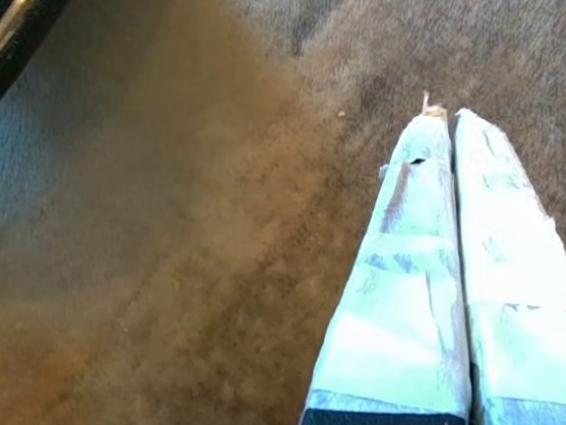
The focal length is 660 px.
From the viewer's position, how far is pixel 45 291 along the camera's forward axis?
0.65 m

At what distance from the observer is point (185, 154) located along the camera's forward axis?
25.28 inches

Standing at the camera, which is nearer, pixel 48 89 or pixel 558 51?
pixel 558 51

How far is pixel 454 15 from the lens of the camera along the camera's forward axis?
2.036 feet

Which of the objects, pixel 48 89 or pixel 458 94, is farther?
pixel 48 89

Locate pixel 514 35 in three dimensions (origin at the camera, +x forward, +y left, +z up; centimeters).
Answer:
(61.2, -22.8, 17.5)

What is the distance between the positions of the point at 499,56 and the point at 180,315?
1.282 ft

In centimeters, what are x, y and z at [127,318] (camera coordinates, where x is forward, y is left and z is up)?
(63.8, 13.8, -9.6)

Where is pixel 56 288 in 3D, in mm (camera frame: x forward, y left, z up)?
(648, 204, -68)

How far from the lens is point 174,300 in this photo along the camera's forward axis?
2.080 ft

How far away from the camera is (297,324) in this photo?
0.62 meters

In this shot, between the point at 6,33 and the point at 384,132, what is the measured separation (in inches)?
17.93

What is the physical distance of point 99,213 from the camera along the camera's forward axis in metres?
0.65

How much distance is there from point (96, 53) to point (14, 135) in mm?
108

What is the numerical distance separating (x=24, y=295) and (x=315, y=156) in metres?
0.29

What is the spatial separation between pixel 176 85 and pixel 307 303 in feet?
0.80

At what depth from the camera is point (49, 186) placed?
655 mm

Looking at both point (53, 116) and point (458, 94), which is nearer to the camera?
point (458, 94)

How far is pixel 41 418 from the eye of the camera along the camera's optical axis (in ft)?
2.10

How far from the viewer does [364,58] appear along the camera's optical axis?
24.74 inches
